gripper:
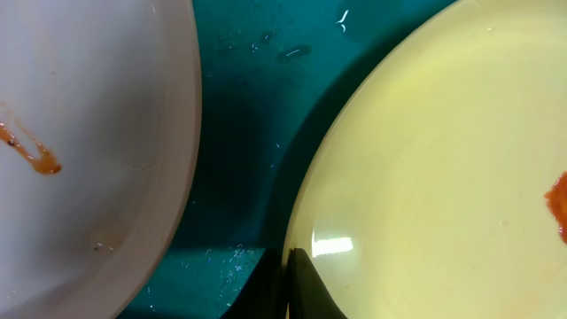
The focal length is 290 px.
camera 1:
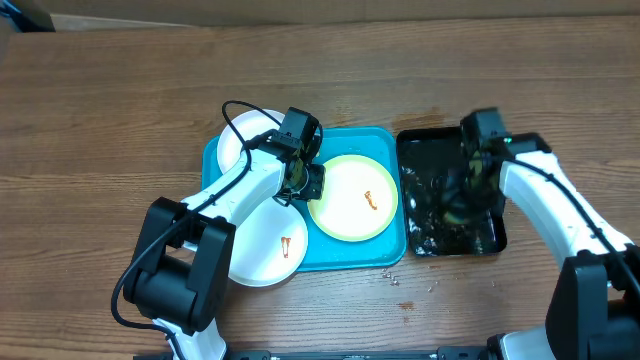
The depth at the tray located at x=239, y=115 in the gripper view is 9.3 cm.
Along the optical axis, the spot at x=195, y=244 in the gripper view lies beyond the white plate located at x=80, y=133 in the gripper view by 2.1 cm.
